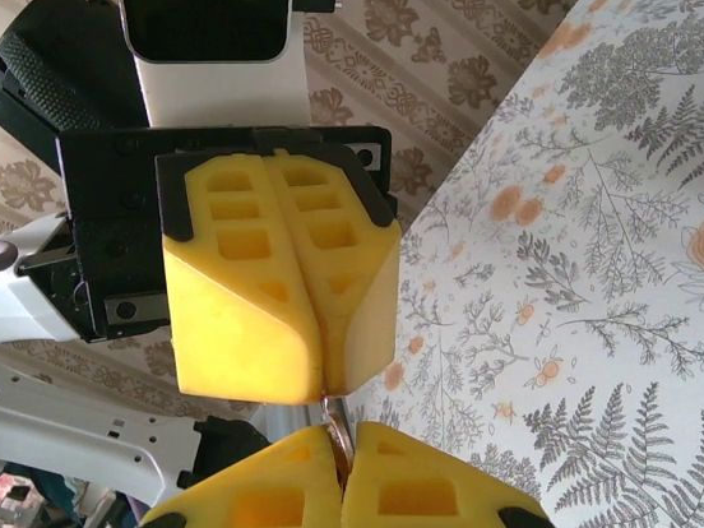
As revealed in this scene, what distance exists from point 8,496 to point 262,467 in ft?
13.613

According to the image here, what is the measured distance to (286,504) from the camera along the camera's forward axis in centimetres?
7.2

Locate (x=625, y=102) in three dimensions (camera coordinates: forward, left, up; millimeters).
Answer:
(413, -225, 132)

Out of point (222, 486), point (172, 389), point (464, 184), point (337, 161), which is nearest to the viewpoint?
point (222, 486)

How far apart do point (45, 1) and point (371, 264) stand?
16.7cm

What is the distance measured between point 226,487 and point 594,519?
0.271m

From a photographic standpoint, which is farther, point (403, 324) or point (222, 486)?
point (403, 324)

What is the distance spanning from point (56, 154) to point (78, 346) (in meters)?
0.573

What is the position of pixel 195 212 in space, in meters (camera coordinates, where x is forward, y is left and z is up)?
(0.102, 0.032, 0.011)

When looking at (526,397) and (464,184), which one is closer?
(526,397)

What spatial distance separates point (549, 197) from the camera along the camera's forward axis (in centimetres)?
43.5

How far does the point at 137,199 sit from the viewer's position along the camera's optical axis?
14.0 cm

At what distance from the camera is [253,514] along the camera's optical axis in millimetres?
71

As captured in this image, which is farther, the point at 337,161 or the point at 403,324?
the point at 403,324

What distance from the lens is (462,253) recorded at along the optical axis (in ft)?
1.660

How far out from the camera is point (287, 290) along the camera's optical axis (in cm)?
8.8

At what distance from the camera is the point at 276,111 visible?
15.2 cm

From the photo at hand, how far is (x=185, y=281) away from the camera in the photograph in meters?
0.090

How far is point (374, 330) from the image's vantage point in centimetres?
9.7

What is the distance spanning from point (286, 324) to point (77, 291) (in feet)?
0.660

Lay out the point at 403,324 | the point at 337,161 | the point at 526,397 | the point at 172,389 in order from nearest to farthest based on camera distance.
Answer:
the point at 337,161
the point at 526,397
the point at 403,324
the point at 172,389

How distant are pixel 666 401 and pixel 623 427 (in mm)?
27

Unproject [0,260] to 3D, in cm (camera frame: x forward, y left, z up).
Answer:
(24.7, 18.1, 0.2)
